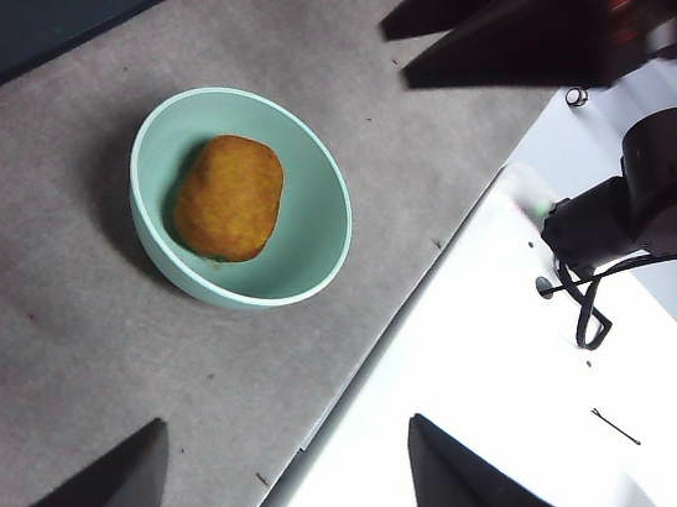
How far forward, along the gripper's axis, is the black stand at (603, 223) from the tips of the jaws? 12.0 in
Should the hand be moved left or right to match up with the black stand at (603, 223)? right
